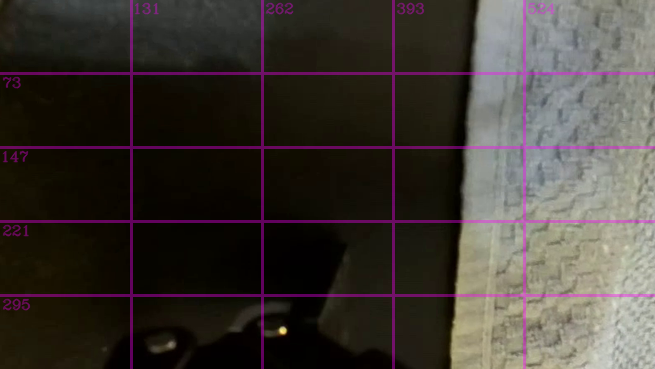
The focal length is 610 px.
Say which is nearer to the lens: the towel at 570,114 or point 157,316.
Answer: Point 157,316.
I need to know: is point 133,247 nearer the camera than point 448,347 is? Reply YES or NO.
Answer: YES.
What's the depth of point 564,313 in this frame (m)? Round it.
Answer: Approximately 0.19m.
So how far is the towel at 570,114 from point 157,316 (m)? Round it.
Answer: Approximately 0.12m.
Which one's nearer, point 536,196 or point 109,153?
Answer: Point 109,153.
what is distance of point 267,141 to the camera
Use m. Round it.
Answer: Approximately 0.14m.
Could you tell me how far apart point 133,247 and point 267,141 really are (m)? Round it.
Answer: Approximately 0.04m.
